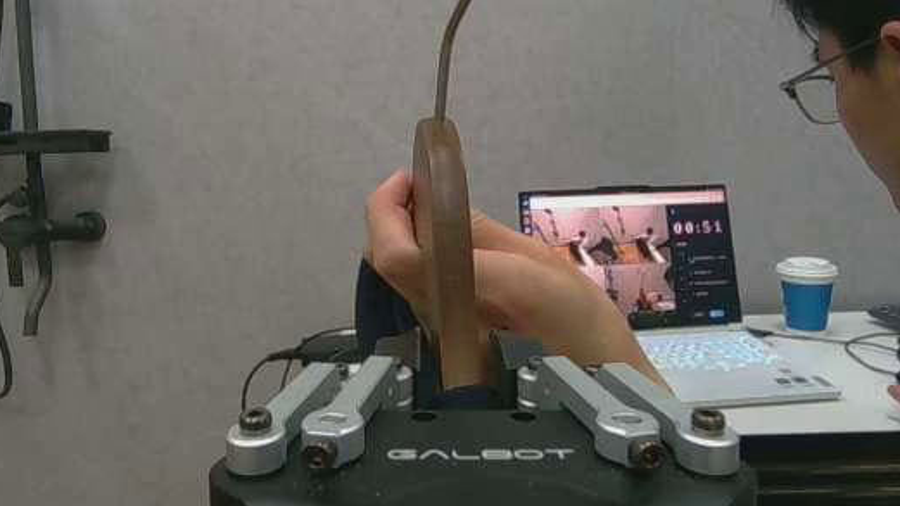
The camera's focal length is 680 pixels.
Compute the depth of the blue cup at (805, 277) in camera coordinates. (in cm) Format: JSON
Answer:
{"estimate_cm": 107.8}
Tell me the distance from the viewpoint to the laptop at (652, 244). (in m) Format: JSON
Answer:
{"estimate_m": 1.082}
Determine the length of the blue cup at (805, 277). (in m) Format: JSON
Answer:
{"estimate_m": 0.117}
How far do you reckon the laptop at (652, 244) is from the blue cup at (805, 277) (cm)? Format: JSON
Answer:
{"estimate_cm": 25.2}
